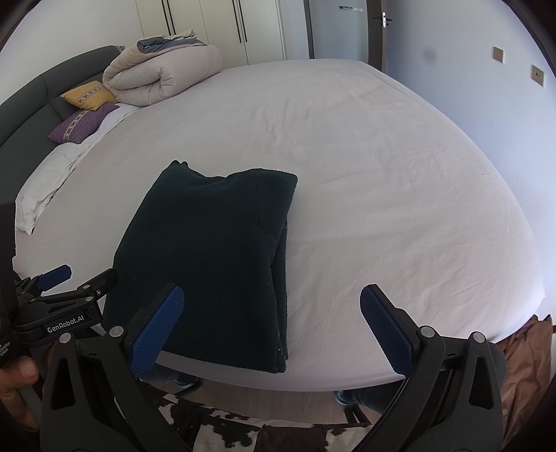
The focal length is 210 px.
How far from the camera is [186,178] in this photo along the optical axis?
12.00 inches

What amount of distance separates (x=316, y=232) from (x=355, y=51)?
423.1 centimetres

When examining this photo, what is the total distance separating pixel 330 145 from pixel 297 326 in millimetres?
328

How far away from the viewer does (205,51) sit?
3.271 feet

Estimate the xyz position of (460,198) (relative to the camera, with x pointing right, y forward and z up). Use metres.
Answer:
(0.312, 0.265, 0.046)

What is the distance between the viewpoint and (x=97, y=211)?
1.170 feet

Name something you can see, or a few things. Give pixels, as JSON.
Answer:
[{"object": "cowhide rug", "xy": [278, 431]}]

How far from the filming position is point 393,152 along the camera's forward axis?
0.358 metres

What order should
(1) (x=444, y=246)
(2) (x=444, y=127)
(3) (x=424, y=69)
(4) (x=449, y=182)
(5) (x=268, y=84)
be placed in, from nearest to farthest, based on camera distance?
(1) (x=444, y=246), (4) (x=449, y=182), (2) (x=444, y=127), (5) (x=268, y=84), (3) (x=424, y=69)

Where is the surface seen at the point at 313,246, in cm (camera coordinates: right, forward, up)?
(4.3, 24.9, -2.4)

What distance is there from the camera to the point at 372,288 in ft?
0.348

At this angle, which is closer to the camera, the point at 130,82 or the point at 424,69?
the point at 130,82

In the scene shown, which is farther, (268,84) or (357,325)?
(268,84)

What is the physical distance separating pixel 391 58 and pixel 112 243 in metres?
2.813

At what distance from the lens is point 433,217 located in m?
0.249

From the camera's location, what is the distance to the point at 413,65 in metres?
1.360

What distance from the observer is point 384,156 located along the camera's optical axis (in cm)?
35.1

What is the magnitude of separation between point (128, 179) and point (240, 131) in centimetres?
29.2
